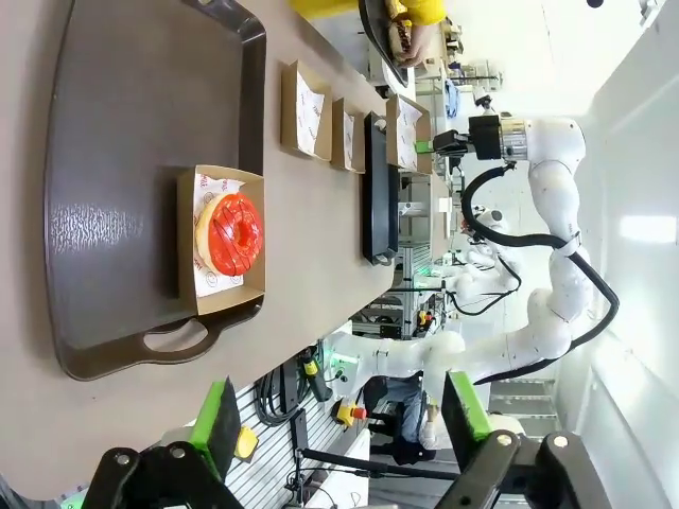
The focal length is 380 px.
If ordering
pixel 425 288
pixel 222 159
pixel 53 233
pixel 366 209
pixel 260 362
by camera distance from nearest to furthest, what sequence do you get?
pixel 53 233 < pixel 222 159 < pixel 260 362 < pixel 366 209 < pixel 425 288

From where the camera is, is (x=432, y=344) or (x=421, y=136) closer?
(x=421, y=136)

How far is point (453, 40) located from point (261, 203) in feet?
15.32

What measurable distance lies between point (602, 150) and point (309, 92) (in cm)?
383.6

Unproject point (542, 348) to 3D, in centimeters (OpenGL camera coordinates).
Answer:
(48.0, -20.9, -80.0)

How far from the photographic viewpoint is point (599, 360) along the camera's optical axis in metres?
3.08

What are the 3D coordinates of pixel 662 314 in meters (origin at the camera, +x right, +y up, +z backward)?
(2.281, -0.388, -1.992)

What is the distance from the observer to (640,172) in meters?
2.36

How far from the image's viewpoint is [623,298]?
271.1 cm

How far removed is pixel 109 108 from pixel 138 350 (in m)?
0.21

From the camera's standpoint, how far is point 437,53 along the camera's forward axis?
3.90 m

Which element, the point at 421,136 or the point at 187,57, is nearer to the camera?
the point at 187,57

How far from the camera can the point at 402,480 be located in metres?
3.20

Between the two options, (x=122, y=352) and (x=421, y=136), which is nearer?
(x=122, y=352)

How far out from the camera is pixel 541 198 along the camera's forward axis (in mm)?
648

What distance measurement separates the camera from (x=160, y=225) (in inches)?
13.53

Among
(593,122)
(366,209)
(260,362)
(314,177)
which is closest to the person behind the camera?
(260,362)

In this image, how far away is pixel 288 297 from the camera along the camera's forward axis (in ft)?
1.94

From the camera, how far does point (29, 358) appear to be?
21.3cm

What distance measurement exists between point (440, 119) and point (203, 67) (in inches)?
133.88

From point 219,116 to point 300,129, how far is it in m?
0.22

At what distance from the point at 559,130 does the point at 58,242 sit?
78.0 cm

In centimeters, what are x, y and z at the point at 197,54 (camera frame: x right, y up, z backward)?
(-15.8, 23.0, -36.9)
